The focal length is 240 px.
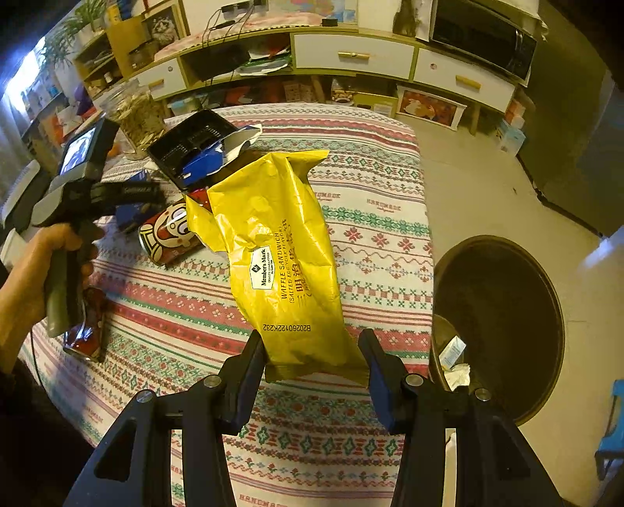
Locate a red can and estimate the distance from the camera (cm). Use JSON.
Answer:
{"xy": [172, 234], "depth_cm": 19.3}

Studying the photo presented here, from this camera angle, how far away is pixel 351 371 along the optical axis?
106 millimetres

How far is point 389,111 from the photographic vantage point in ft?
2.550

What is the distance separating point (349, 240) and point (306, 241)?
0.437 ft

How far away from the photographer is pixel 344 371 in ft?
0.350

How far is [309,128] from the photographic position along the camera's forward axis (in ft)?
1.016

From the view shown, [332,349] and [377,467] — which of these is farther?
[377,467]

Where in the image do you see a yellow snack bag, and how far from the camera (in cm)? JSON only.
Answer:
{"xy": [279, 254], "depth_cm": 10.6}

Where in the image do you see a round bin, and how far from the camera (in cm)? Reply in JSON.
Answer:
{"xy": [503, 335], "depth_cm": 33.3}

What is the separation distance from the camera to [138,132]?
27.9 centimetres

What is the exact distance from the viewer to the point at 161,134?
0.320 metres

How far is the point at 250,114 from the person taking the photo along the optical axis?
0.340 m

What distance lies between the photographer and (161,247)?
0.192 metres

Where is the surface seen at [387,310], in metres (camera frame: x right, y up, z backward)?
(0.064, -0.032, -0.201)

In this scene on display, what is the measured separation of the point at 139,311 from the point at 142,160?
296 millimetres

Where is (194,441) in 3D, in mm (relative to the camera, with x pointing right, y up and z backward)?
(-32, -45, -47)

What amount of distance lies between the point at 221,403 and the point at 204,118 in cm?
36.3

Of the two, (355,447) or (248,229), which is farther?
(355,447)

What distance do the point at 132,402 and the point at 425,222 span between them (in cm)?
28.2

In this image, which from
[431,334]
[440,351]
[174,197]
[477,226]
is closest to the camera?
[431,334]
